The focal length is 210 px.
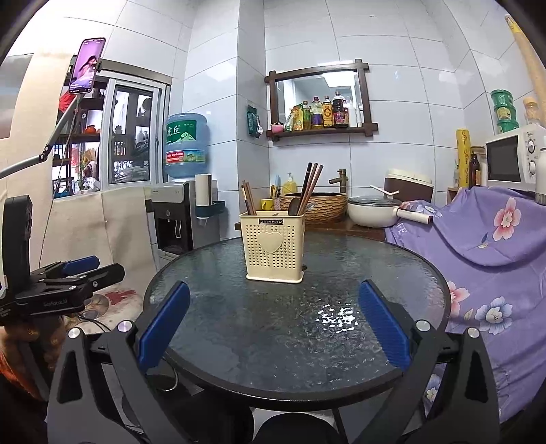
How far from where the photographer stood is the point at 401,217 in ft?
2.69

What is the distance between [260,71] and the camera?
1.31 metres

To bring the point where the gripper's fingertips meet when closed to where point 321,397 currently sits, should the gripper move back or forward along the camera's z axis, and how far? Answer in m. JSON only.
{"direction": "forward", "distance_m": 0.038}

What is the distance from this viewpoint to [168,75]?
43.80 inches

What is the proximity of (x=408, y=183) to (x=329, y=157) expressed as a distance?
0.58 meters

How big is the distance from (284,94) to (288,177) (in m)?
0.65

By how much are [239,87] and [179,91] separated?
52.4 cm

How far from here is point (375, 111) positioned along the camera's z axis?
1137 millimetres

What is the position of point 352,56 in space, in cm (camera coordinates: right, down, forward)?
(57.3, -117.9, 108.8)

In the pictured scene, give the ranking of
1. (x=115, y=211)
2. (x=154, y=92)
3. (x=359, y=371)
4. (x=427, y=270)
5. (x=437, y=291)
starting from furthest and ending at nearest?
(x=154, y=92), (x=115, y=211), (x=427, y=270), (x=437, y=291), (x=359, y=371)

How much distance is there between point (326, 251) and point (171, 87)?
1483 mm

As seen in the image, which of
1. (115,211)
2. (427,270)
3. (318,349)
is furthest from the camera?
(115,211)

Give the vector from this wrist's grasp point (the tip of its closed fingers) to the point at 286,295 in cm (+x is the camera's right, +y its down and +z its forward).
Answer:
(2.6, 11.9, 28.3)

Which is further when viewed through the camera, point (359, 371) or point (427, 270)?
point (427, 270)

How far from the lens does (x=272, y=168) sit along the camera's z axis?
1523 mm

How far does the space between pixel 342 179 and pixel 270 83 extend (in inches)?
36.03

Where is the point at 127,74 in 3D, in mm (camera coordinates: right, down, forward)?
(-916, -913, 830)

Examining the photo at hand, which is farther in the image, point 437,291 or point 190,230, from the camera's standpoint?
point 190,230

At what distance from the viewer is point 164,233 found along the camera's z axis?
117.9cm

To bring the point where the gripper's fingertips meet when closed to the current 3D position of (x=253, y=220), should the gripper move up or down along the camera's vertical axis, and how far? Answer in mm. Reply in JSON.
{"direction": "up", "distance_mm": 36}

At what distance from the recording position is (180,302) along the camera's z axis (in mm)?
101

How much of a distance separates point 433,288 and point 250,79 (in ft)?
4.91

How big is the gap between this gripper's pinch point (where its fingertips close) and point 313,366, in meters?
0.19

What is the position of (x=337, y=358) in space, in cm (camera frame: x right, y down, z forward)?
(8.7, 18.8, 23.1)

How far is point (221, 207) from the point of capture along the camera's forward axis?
1.16 meters

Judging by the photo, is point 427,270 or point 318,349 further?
point 427,270

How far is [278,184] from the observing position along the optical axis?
1.50m
